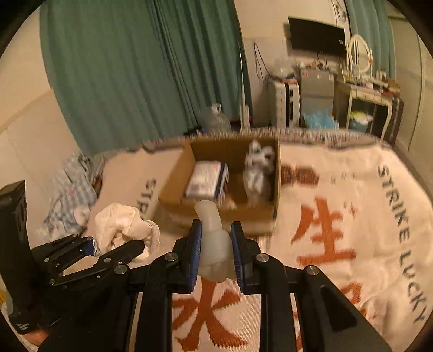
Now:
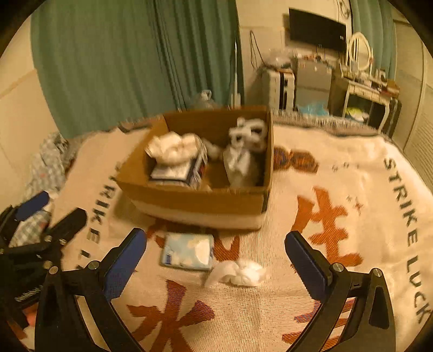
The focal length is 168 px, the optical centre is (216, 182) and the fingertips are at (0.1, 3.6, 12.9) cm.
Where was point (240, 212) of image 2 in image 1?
[256, 221]
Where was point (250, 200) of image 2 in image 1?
[264, 212]
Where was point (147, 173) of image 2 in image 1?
[182, 193]
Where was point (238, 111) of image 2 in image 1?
[251, 137]
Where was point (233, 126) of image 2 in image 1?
[248, 149]
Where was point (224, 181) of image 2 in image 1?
[243, 195]
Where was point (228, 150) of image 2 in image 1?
[246, 171]
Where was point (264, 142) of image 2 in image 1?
[273, 165]
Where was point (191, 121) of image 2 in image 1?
[213, 146]
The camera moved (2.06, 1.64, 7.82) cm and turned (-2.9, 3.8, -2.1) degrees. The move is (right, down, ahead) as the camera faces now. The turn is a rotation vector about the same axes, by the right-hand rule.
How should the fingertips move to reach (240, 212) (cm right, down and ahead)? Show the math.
Match in image 1: (256, 221)
Lens distortion: small
Corrected for the turn = (256, 221) rotated by (2.9, -3.8, 2.1) degrees = (243, 213)
Shift in x = 243 - 240 = 3 px, too small to triangulate
Depth ~ 19.8 cm
Right of the camera ~ 2.9 cm
Down from the camera ~ 3.7 cm
From the fingertips = (right, down, depth) - fingertips = (2.9, 3.7, 19.8) - (0.1, 3.6, 12.9) = (2.8, 0.1, 6.9) cm
Between the fingers? no
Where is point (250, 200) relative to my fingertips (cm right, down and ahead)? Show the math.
Match in image 1: (264, 212)
Lens distortion: small
Corrected for the turn = (264, 212) rotated by (2.9, -3.8, 2.1) degrees = (251, 204)
Shift in y = 204 - 200 = 4 px, too small to triangulate
Depth ~ 17.5 cm
Right of the camera = (x - centre x) * depth / focal length = (250 - 216) * 17.5 / 168 = 3.5 cm
Down from the camera = (y - centre y) * depth / focal length = (200 - 182) * 17.5 / 168 = 1.9 cm
From the fingertips = (right, down, depth) - fingertips = (3.5, 1.9, 17.5) - (0.1, 3.6, 12.9) = (3.4, -1.7, 4.6) cm
Between the fingers? no
